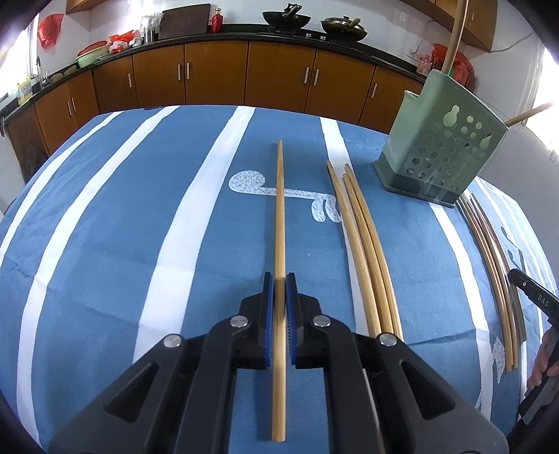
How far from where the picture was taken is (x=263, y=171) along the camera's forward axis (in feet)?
0.667

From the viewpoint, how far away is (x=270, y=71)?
1.013 metres

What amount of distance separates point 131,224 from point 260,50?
4.120 feet

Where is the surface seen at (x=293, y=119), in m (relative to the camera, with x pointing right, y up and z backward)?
(0.022, 0.164, -0.295)

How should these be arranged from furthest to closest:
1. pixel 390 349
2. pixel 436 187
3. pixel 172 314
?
pixel 436 187
pixel 172 314
pixel 390 349

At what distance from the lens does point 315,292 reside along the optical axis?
13.3 cm

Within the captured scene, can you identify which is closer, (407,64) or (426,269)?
(426,269)

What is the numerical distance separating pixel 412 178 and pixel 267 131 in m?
0.188

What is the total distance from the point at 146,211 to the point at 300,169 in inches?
5.99

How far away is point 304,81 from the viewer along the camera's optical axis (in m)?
1.061

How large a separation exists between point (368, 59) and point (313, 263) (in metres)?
1.389

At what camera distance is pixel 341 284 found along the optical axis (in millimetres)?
139

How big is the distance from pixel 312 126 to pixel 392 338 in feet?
0.972

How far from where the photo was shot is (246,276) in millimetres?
134

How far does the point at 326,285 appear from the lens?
13.7 centimetres

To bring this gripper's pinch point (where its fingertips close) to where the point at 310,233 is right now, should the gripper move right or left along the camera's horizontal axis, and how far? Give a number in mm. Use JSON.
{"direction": "right", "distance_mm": 24}

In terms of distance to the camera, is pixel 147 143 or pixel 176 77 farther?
pixel 176 77

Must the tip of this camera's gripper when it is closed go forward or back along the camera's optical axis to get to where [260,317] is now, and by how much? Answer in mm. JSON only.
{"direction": "back", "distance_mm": 53}

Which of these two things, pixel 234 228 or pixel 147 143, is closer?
pixel 234 228

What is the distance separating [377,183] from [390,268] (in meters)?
0.112

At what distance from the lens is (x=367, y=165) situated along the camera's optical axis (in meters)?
0.244

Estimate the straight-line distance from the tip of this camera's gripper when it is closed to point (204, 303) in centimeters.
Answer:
4.7

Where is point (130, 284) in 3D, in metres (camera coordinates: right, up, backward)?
(-0.099, -0.038, -0.114)

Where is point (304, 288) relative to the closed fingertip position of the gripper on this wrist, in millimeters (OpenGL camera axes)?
(17, -4, -3)

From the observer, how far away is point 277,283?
12.4cm

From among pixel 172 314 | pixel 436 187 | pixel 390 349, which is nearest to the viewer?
pixel 390 349

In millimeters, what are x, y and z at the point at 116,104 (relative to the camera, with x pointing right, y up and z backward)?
(-1174, 887, -1015)
